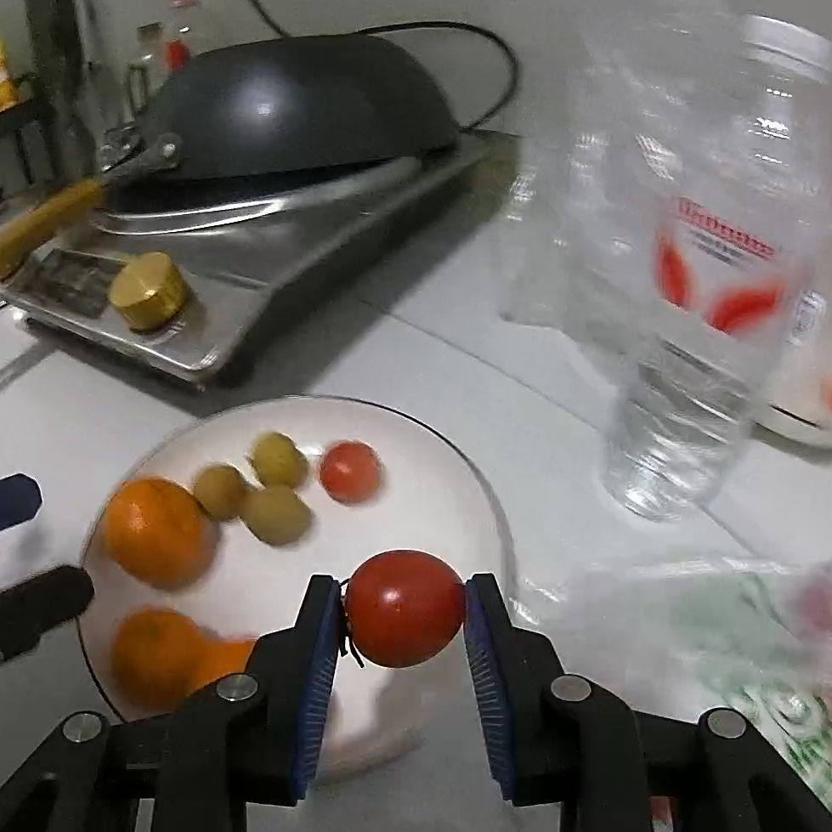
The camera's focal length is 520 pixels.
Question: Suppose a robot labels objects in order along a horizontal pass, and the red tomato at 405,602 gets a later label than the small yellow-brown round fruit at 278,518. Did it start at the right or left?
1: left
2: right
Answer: 1

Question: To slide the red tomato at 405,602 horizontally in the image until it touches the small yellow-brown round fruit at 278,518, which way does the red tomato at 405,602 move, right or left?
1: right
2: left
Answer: 2

